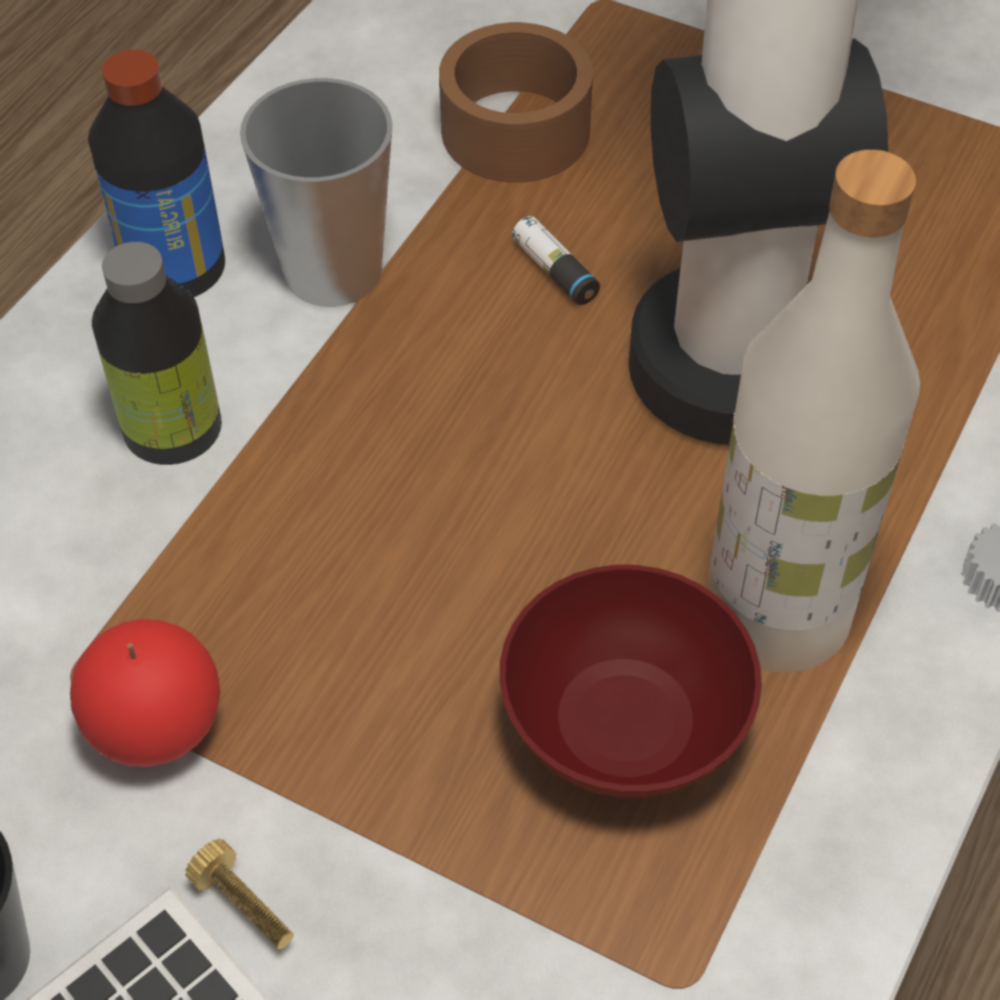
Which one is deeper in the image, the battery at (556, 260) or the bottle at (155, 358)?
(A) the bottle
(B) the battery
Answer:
B
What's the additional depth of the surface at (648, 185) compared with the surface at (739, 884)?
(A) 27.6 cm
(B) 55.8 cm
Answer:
A
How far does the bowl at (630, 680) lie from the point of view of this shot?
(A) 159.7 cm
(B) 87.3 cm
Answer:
B
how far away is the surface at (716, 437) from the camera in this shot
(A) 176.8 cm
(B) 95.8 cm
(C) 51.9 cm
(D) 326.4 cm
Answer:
B
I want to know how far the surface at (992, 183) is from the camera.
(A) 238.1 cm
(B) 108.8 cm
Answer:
B
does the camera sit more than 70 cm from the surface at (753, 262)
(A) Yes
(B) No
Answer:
A
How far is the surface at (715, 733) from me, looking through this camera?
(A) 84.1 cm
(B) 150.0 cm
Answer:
A
